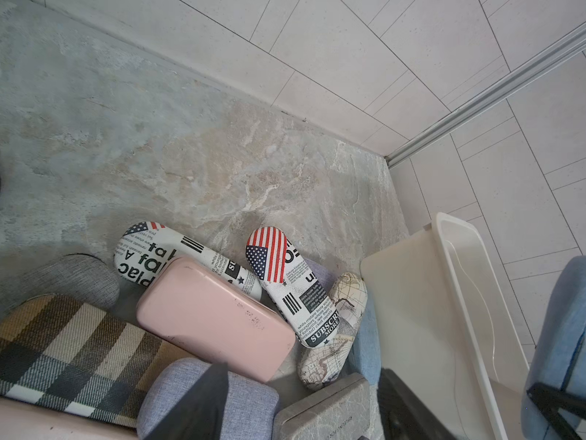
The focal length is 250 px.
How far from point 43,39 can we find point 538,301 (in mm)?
896

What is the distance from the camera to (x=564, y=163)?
0.480 meters

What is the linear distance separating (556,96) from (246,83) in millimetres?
640

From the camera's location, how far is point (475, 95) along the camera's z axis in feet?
1.941

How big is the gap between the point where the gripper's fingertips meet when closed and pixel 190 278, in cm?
17.4

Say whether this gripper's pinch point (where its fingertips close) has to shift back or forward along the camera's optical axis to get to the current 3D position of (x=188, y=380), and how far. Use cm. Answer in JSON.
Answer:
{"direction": "forward", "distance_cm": 10.2}

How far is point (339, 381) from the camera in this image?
31.7cm

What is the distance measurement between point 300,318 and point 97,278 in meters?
0.204

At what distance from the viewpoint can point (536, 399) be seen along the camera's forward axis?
189 mm

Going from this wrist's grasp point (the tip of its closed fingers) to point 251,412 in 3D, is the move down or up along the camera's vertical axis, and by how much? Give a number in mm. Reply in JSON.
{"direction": "down", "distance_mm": 114}

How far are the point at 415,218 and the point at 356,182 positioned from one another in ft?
0.861

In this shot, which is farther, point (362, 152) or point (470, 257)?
point (362, 152)

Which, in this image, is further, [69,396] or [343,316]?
[343,316]

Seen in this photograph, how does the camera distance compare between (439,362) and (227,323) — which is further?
(439,362)

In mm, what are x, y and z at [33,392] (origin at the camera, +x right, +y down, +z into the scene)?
(-163, 102, 158)

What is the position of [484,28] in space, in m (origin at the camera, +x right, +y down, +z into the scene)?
(0.349, -0.325, 0.442)

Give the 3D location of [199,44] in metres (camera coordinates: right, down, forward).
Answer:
(-0.140, -0.248, 0.390)

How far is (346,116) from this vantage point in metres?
0.581

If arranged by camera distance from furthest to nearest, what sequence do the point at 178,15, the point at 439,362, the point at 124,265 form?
the point at 178,15 → the point at 439,362 → the point at 124,265

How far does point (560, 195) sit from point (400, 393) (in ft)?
2.198

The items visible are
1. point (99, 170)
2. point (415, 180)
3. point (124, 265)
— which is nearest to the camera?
point (124, 265)

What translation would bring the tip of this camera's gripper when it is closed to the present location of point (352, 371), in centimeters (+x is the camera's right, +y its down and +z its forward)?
(8.8, 16.4, 27.0)

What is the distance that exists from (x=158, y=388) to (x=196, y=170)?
0.240 meters

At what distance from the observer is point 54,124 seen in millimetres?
265

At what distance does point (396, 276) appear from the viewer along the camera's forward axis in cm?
40.6

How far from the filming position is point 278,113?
488mm

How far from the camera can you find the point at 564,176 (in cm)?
47.9
